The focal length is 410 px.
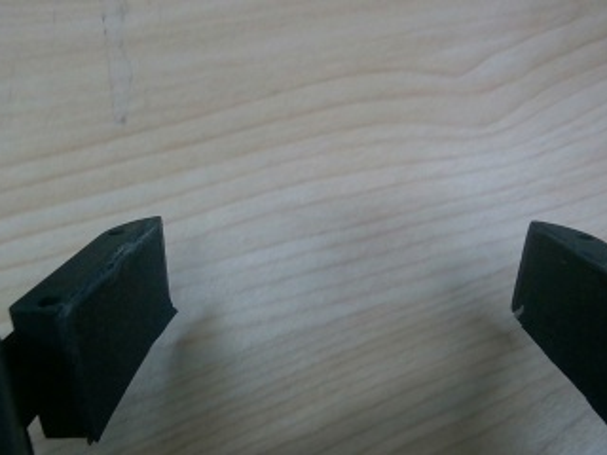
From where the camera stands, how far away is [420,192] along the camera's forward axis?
123mm

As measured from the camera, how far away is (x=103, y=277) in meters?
0.068

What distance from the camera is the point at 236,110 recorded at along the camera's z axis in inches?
5.63

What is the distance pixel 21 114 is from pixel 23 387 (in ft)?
0.400

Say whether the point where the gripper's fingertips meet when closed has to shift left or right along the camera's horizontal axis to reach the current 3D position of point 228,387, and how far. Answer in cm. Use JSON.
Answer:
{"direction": "left", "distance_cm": 2.7}

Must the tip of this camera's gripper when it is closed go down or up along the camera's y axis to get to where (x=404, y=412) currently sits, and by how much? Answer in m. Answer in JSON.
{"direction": "down", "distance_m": 0.034}

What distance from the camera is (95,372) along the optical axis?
0.217 feet

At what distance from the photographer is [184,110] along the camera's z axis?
0.473 ft

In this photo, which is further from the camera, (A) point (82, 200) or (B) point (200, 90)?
(B) point (200, 90)

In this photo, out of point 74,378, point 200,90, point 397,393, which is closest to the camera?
point 74,378

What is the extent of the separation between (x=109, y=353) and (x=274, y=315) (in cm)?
4.5

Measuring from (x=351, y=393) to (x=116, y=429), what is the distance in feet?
0.180

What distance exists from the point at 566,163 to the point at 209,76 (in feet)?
0.407

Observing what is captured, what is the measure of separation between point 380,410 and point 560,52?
144 millimetres

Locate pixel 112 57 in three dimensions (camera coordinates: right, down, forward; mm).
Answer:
(-75, -67, 160)

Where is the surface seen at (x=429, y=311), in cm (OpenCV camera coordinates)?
(3.2, 2.1, 10.4)

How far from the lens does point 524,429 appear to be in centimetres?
9.0

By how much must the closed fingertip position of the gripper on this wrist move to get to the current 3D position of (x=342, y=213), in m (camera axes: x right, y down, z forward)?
(0.002, -0.012, 0.007)

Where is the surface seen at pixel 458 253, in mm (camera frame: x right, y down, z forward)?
(42, 7, 112)

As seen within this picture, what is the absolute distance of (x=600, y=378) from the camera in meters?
0.069

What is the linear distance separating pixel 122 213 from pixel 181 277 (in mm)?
30

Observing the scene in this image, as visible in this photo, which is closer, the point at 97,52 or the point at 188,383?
the point at 188,383

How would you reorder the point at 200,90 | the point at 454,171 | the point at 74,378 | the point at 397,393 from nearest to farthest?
the point at 74,378 < the point at 397,393 < the point at 454,171 < the point at 200,90

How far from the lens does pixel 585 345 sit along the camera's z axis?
7.2 centimetres

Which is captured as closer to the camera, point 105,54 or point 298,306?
point 298,306

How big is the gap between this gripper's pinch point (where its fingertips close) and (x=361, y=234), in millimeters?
9

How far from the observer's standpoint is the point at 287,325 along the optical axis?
105mm
